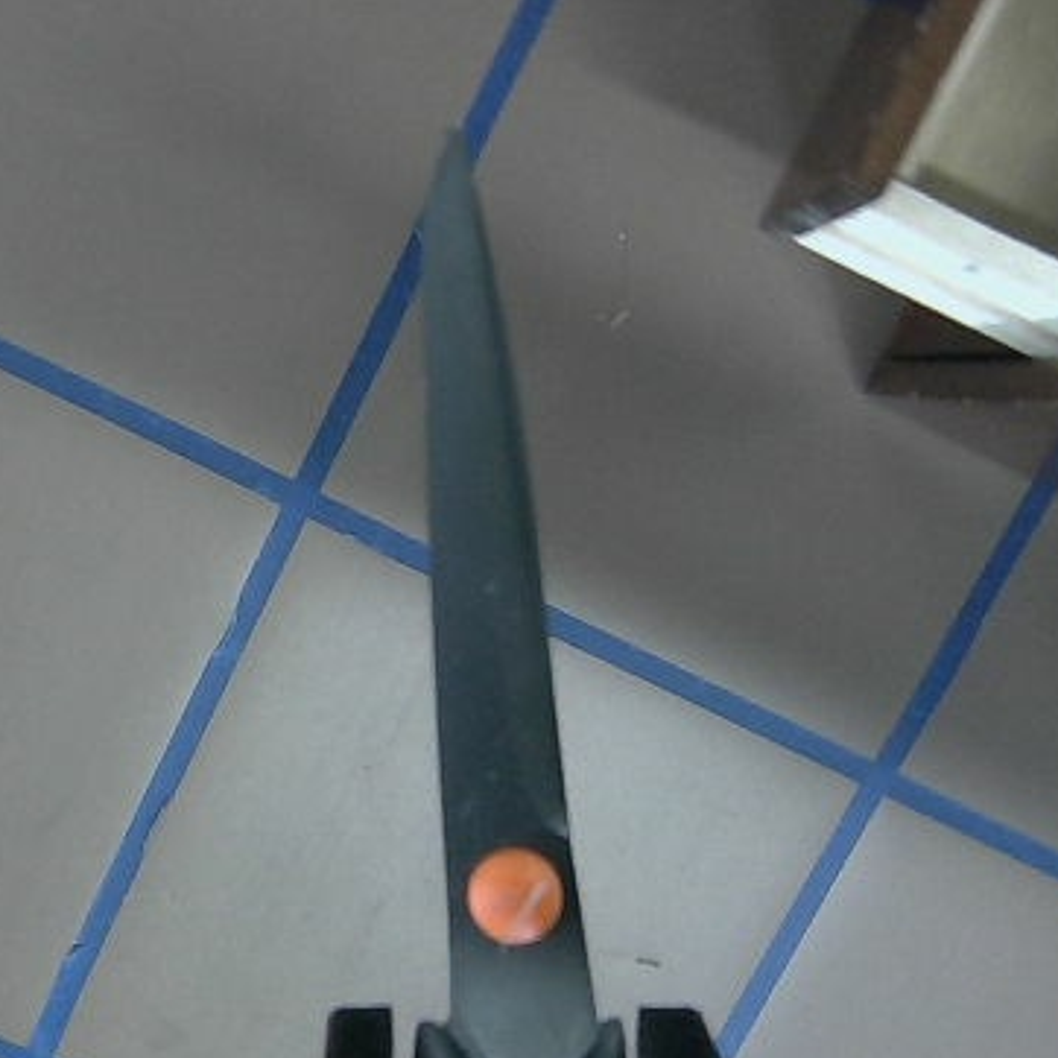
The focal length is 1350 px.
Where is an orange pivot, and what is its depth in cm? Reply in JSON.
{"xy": [512, 892], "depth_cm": 14.5}
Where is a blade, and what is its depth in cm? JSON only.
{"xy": [521, 998], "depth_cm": 14.3}
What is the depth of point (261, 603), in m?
0.486
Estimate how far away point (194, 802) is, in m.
0.499
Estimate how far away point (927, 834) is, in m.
0.510
